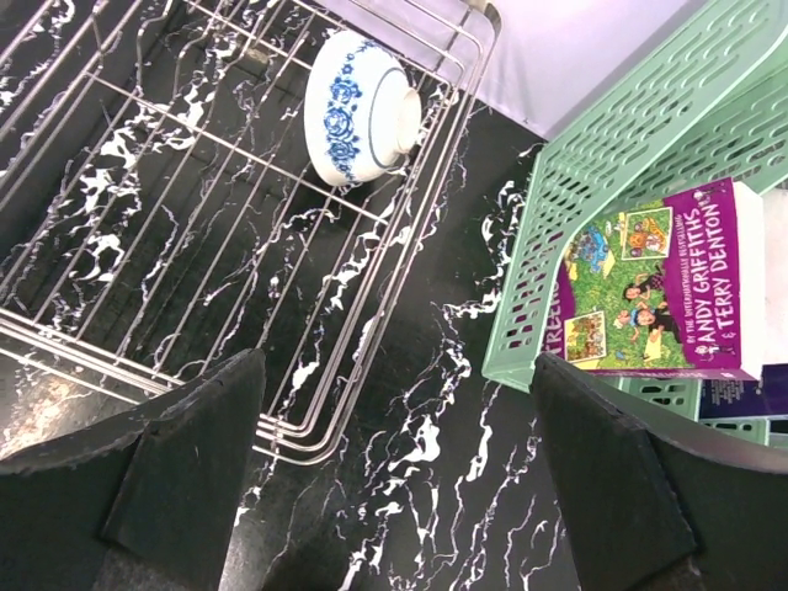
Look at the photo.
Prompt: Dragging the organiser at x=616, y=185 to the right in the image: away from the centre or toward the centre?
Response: Away from the centre

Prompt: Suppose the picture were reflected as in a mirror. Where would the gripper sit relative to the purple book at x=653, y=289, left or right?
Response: Right

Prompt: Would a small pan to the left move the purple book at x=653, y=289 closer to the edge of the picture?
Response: Yes

